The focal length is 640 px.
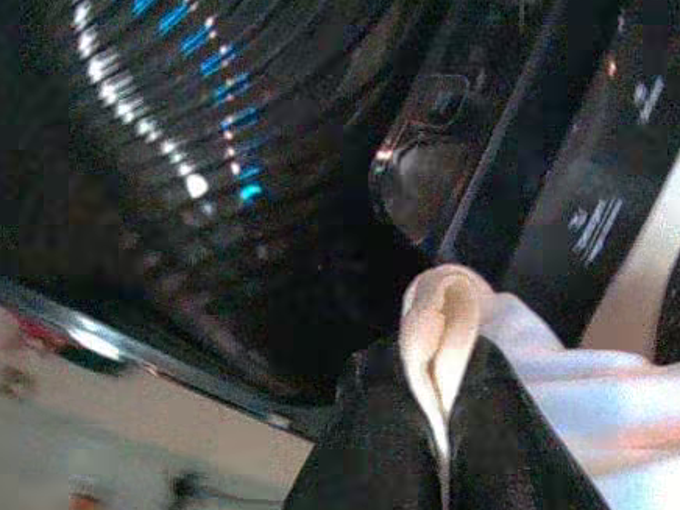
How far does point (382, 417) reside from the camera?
7.0 cm

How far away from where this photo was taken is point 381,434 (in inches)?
2.67

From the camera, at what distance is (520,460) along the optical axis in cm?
6.4

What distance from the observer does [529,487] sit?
0.200ft

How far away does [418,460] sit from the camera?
0.07 meters

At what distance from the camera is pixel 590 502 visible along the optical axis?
6.0 centimetres

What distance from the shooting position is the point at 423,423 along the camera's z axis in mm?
70

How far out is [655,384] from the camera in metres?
0.10

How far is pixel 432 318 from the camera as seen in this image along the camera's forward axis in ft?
0.28
